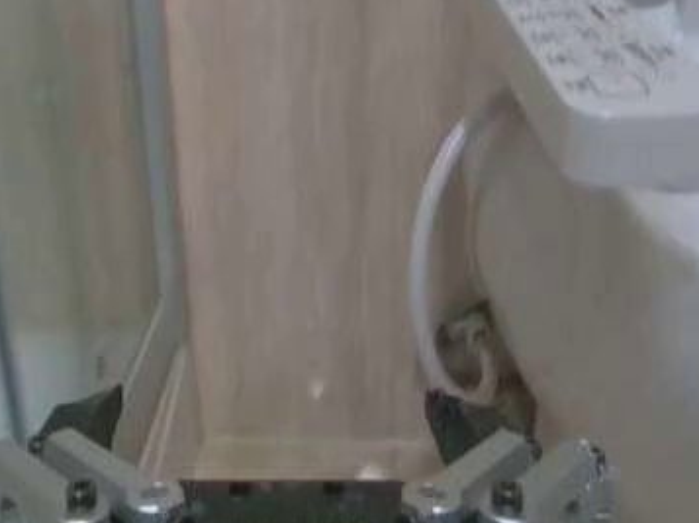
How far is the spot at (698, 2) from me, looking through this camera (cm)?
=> 43.2
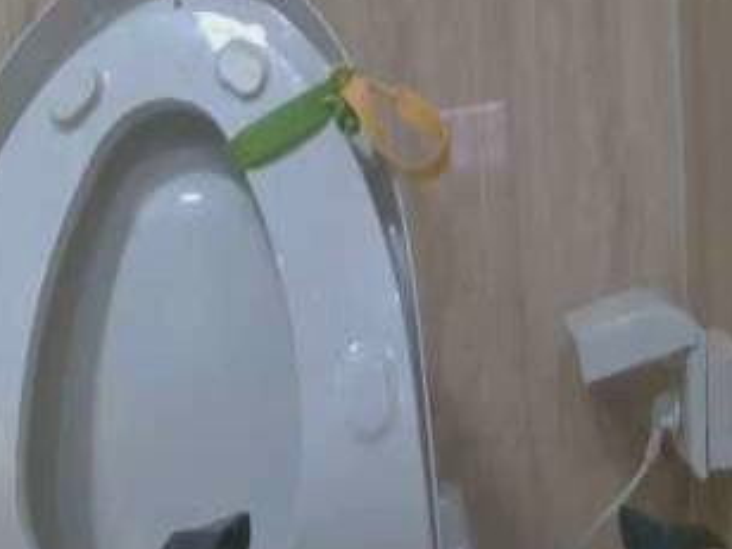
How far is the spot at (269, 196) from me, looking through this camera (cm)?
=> 54.6
